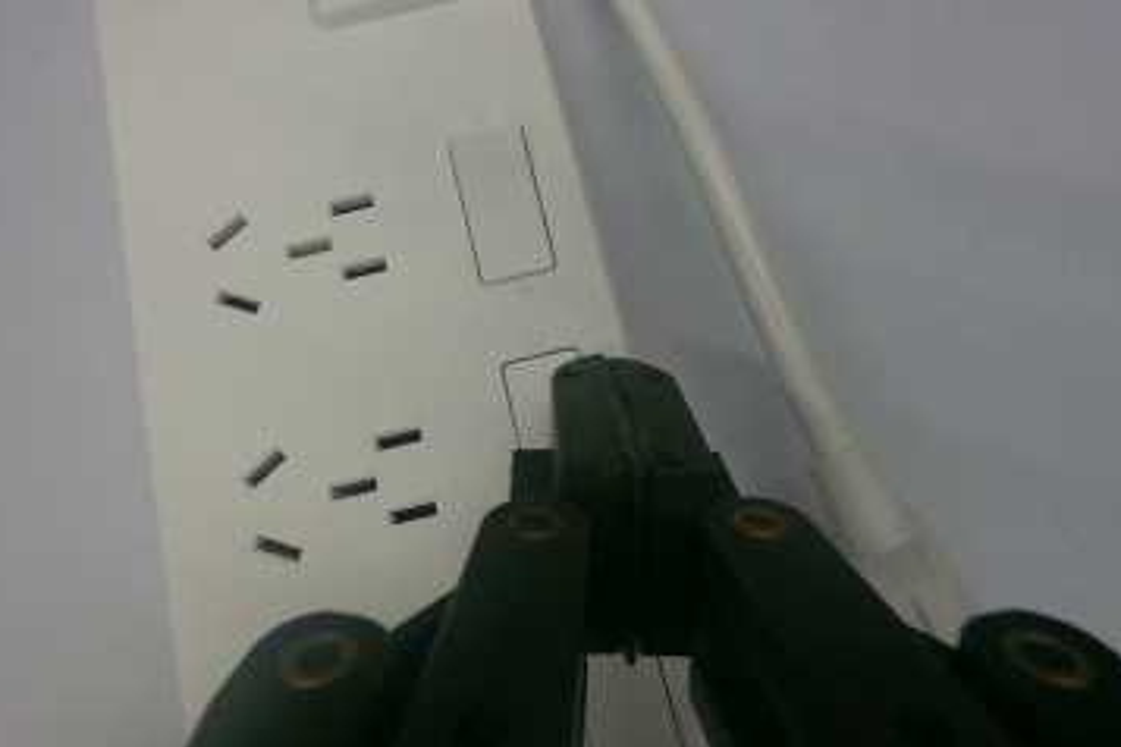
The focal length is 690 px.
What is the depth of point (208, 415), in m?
0.118
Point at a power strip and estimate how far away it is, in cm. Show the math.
Pixel: (362, 255)
Edge pixels: (142, 362), (613, 304)
Size in pixels = sqrt((613 - 142)^2 + (362 - 304)^2) = 475 px
Physical size: about 8.4 cm
Depth = focal length * physical size / size in pixels = 690 * 8.4 / 475 = 12.2 cm
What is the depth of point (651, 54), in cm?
13.5
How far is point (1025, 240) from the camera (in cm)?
14.5
